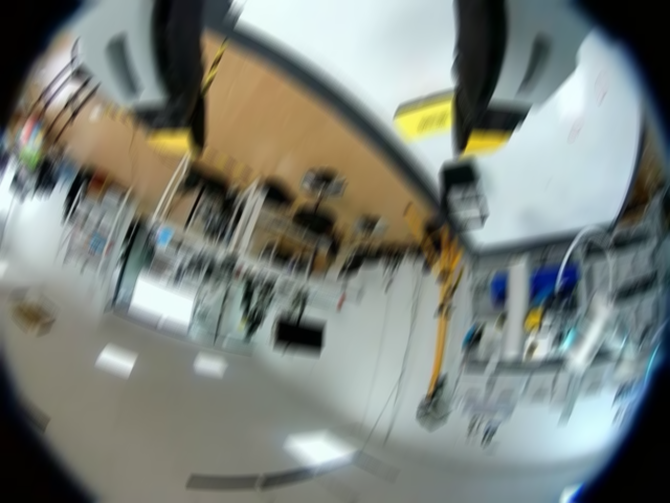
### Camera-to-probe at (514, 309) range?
around 27 cm

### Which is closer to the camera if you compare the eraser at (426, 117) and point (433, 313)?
the eraser at (426, 117)

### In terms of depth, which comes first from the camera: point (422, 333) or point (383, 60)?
point (383, 60)

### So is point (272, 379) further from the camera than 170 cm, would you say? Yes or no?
yes

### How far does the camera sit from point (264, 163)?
around 167 cm

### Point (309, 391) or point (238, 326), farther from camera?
point (238, 326)

